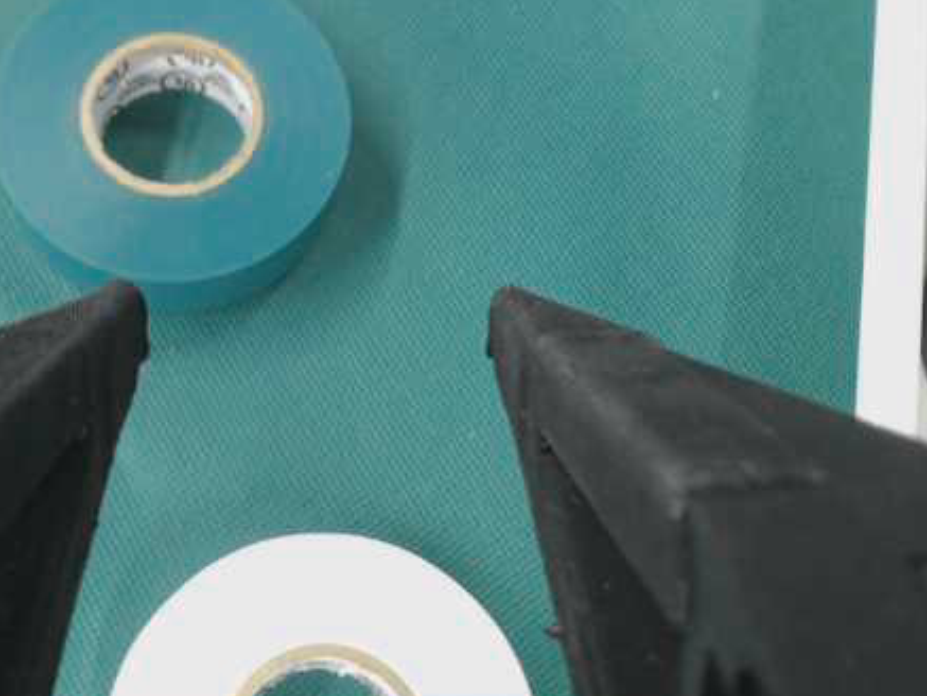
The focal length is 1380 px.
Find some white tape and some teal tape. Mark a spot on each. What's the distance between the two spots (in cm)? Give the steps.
White tape: pixel (357, 607), depth ~ 24.1 cm
Teal tape: pixel (134, 35), depth ~ 28.1 cm
Offset across the image ~ 11.6 cm
Depth offset = 28.1 - 24.1 = 4.0 cm
Total distance = sqrt(offset across the image**2 + depth offset**2) = sqrt(11.6**2 + 4.0**2) = 12.3 cm
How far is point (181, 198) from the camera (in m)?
0.267
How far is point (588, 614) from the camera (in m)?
0.122
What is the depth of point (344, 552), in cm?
24.6
